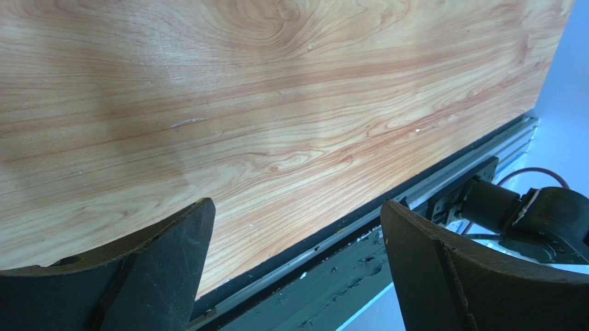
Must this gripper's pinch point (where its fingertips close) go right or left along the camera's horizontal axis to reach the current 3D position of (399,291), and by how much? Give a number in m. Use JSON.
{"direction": "right", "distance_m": 0.042}

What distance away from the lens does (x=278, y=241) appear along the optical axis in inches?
8.83

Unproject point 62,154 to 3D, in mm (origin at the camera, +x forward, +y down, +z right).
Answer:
(119, -6, -95)

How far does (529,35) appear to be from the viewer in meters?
0.394

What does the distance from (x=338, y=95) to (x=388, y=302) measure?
328 mm

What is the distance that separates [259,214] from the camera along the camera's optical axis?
0.662 feet

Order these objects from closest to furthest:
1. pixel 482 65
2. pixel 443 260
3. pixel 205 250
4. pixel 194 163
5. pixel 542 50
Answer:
1. pixel 443 260
2. pixel 205 250
3. pixel 194 163
4. pixel 482 65
5. pixel 542 50

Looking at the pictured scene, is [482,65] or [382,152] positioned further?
[482,65]

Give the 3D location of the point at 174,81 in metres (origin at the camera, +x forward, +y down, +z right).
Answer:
(0.136, -0.040, -0.057)

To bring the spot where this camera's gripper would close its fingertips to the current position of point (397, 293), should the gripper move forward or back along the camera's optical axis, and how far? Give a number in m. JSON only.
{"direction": "back", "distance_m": 0.025}

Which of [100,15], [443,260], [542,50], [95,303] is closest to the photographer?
[95,303]

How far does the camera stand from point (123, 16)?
0.376ft

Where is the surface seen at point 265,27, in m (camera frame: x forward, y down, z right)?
(0.153, -0.073, -0.017)

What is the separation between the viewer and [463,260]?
7.7 centimetres

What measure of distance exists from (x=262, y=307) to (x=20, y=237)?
170 mm

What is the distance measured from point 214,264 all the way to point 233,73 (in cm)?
12.0

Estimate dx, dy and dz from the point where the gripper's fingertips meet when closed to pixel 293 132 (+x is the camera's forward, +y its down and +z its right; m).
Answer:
(0.044, -0.042, -0.002)

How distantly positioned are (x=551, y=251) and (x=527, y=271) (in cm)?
36.6

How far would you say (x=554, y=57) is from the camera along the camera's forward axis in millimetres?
531

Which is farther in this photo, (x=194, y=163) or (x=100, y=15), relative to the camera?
(x=194, y=163)

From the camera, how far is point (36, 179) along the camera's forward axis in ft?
0.382

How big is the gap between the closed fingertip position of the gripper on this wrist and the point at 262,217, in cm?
6.2

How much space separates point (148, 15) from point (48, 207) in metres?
0.089

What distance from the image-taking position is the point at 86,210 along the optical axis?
5.20 inches

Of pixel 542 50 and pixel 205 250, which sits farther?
pixel 542 50

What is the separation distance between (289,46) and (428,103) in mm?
181

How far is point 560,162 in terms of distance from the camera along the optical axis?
59.7 cm
